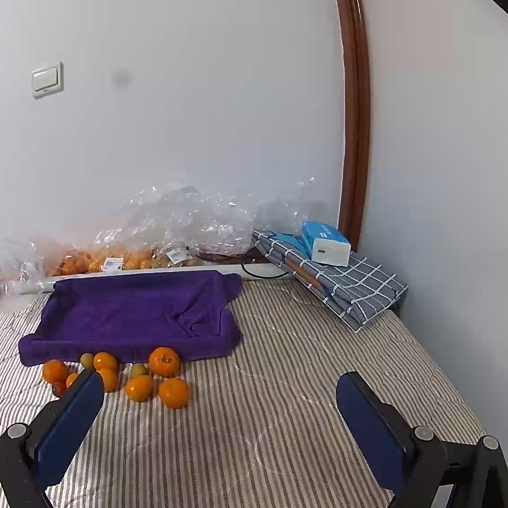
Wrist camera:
> The blue-white box or the oval orange fruit at pixel (173, 390), farther from camera?
The blue-white box
> Could you work out the distance between the blue-white box at pixel (328, 247) and the oval orange fruit at pixel (173, 390)? Measure in m.
0.433 metres
> Estimate the oval orange fruit at pixel (173, 390)'s real width, not how big it looks in the image. Measure in m.
0.039 metres
